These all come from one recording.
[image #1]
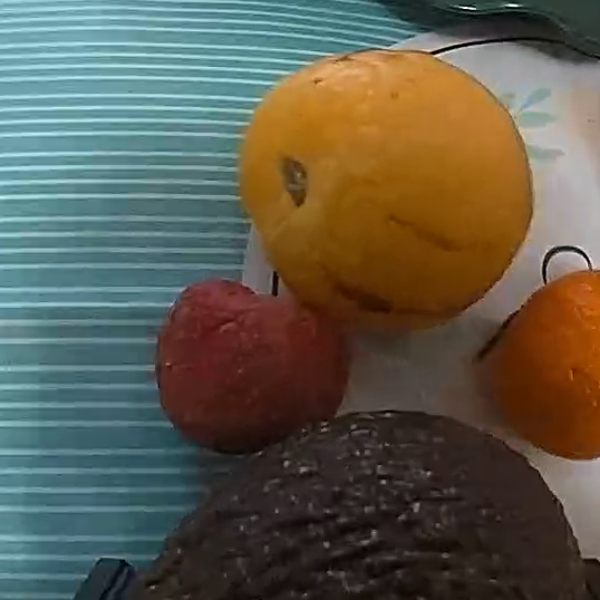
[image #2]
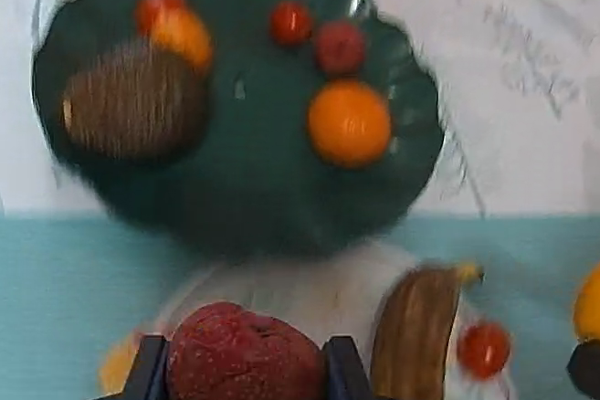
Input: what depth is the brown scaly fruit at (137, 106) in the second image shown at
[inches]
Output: 9.9
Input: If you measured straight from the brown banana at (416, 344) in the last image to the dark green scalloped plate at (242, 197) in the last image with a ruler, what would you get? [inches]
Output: 4.6
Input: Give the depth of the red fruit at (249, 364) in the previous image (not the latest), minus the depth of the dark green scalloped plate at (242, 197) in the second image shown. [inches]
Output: -7.2
